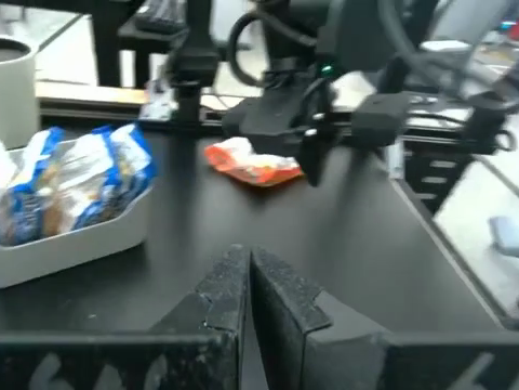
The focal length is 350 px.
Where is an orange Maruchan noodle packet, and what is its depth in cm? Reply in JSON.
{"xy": [262, 169], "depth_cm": 51.5}
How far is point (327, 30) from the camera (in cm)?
24.6
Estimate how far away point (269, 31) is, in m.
0.307
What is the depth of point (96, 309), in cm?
34.8
